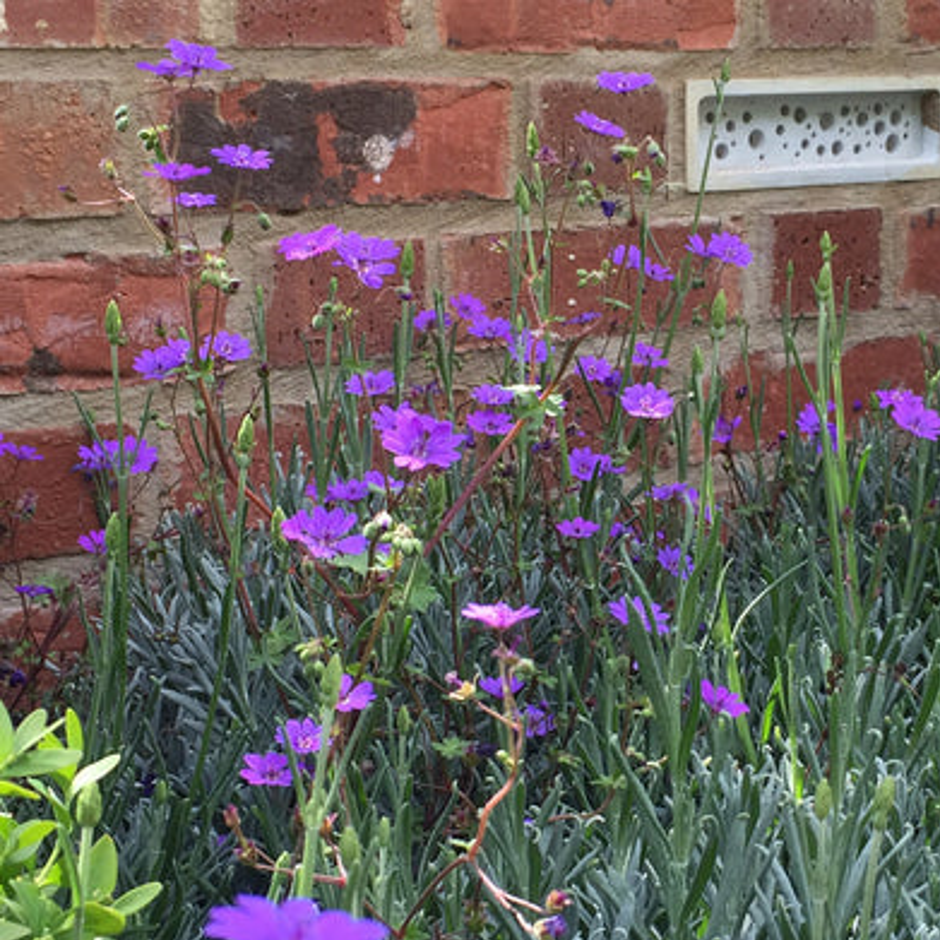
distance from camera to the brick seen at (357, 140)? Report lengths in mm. It's about 1438 mm away.
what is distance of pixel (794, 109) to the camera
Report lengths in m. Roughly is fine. Pixel (794, 109) sits about 1.64 m away.
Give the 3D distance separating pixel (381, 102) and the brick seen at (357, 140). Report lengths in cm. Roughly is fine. They're about 3 cm apart.
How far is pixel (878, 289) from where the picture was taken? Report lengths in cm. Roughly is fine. It's roughly 168 cm from the lens.
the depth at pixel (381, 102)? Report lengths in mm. Maybe 1441 mm.
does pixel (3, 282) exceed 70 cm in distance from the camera Yes
